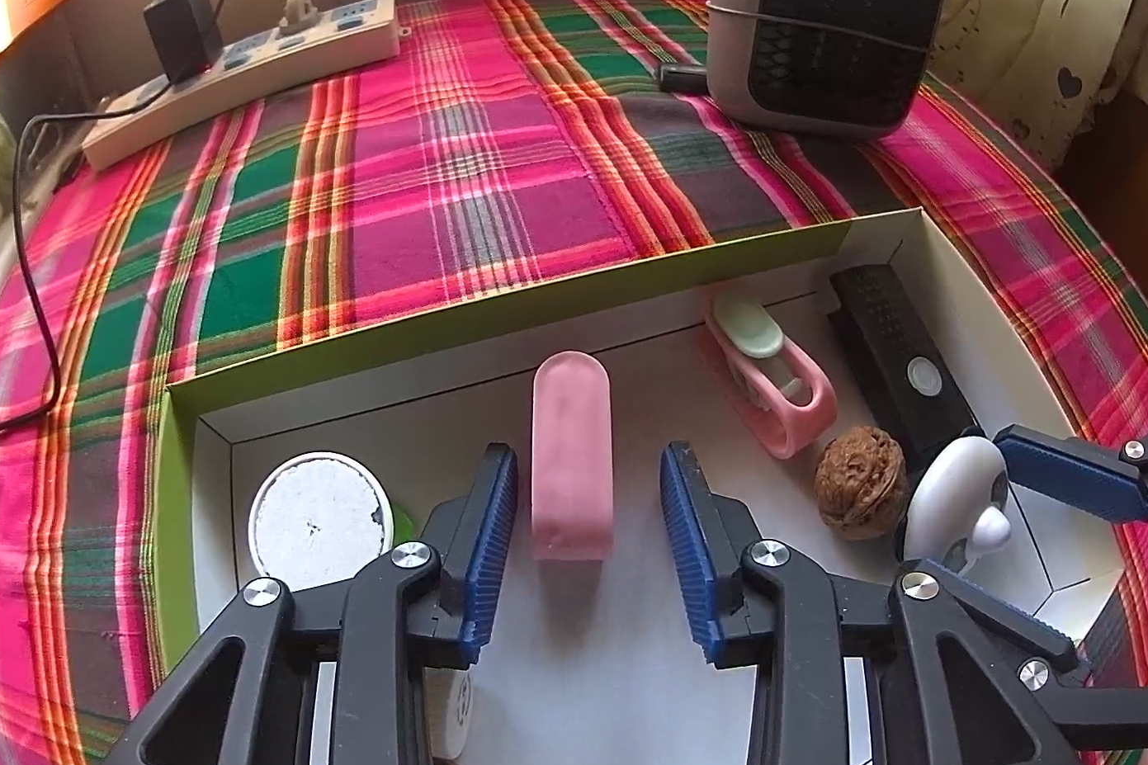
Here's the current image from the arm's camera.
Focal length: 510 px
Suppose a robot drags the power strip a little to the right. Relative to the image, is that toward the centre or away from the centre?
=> Toward the centre.
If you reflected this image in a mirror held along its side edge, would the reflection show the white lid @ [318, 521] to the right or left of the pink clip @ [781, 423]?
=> Right.
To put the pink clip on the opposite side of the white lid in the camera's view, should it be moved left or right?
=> Left.
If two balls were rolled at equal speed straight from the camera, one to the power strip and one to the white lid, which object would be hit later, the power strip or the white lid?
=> The power strip.
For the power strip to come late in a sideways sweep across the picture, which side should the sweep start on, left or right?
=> Right.
